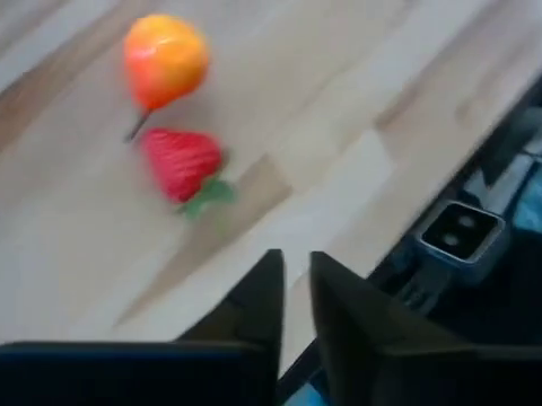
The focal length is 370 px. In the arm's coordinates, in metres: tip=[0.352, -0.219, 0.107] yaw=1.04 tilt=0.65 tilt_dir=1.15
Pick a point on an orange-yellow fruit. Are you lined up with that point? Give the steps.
Orange-yellow fruit: at (165, 59)
Going straight down, the gripper lands at: (172, 206)
Error right in the image ≈ -0.010 m
Error up in the image ≈ 0.064 m
Image right, in the arm's axes = (cos(yaw), sin(yaw)) = (cos(1.04), sin(1.04)) = (0.506, 0.862)
Image up, in the arm's axes = (-sin(yaw), cos(yaw)) = (-0.862, 0.506)
Move = error right · image right + error up · image up = -0.010 · (0.506, 0.862) + 0.064 · (-0.862, 0.506) = (-0.060, 0.024) m
Target = tip + move = (0.352, -0.219) + (-0.060, 0.024) = (0.292, -0.195) m
Length of the move = √((-0.060)² + 0.024²) = 0.065 m
Lined up (within 0.02 m)? 0.065 ≥ 0.02, so no
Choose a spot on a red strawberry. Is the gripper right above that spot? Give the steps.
Red strawberry: at (182, 161)
Going straight down, the gripper lands at: (172, 206)
Error right in the image ≈ -0.005 m (measured parallel to the ground, though from here the point appears right of the landing spot)
Error up in the image ≈ 0.026 m
Image right, in the arm's axes = (cos(yaw), sin(yaw)) = (cos(1.04), sin(1.04)) = (0.506, 0.862)
Image up, in the arm's axes = (-sin(yaw), cos(yaw)) = (-0.862, 0.506)
Move = error right · image right + error up · image up = -0.005 · (0.506, 0.862) + 0.026 · (-0.862, 0.506) = (-0.025, 0.009) m
Target = tip + move = (0.352, -0.219) + (-0.025, 0.009) = (0.327, -0.210) m
Length of the move = √((-0.025)² + 0.009²) = 0.027 m
Lined up (within 0.02 m)? 0.027 ≥ 0.02, so no
